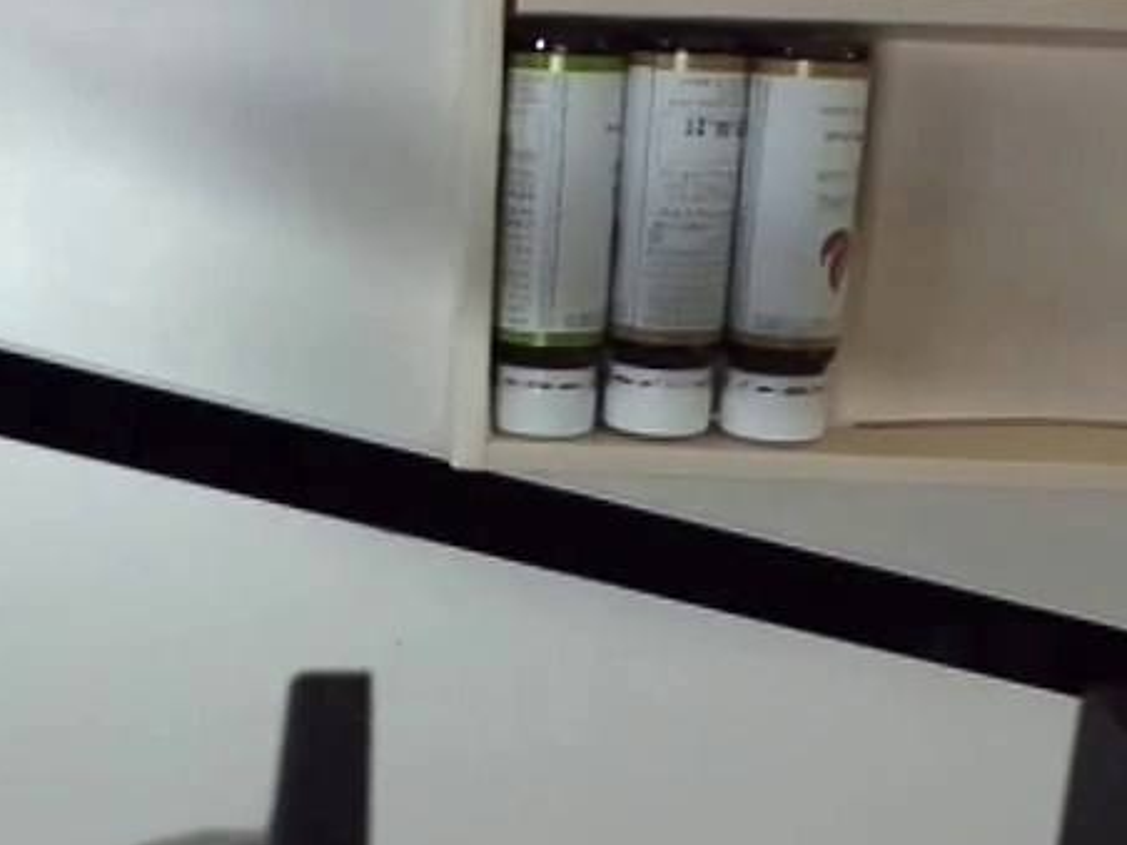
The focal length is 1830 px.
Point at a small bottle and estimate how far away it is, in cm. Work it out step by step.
Position in the image: (816, 83)
Edge pixels: (775, 443), (815, 43)
Apparent size = √((815 - 775)² + (443 - 43)²) = 402 px
Physical size ≈ 7.7 cm
Distance = focal length × physical size / apparent size = 1830 × 7.7 / 402 = 35.1 cm
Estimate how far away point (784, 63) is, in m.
0.346
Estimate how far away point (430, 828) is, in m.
0.417
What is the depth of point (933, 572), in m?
0.406
